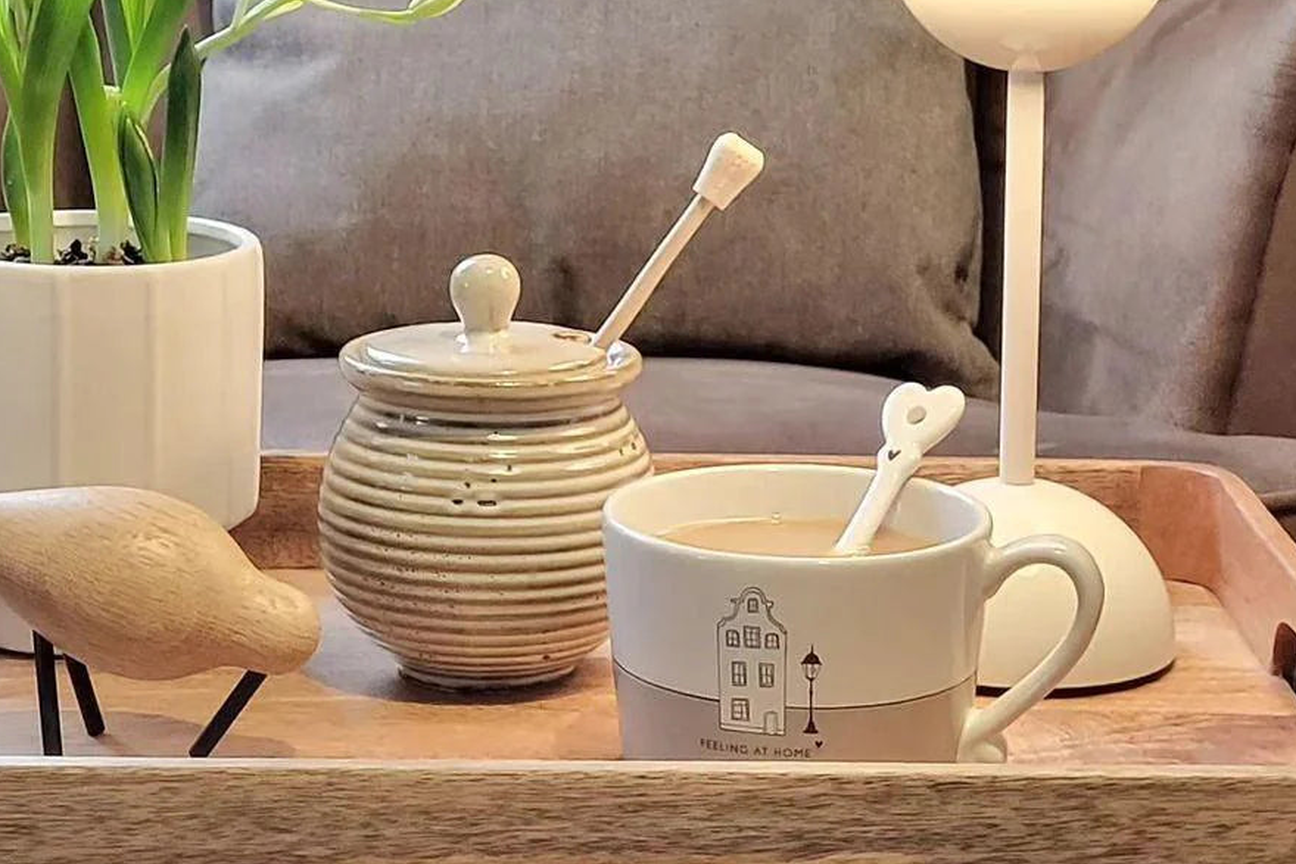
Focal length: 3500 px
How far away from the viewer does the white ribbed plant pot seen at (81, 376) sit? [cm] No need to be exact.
Maybe 105 centimeters.
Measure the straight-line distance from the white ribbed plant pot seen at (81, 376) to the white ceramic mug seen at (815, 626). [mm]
251 millimeters or so.
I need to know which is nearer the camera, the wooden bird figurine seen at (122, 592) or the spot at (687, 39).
The wooden bird figurine seen at (122, 592) is closest.
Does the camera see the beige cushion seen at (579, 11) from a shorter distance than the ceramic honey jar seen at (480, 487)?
no
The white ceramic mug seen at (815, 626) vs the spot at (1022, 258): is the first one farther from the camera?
no
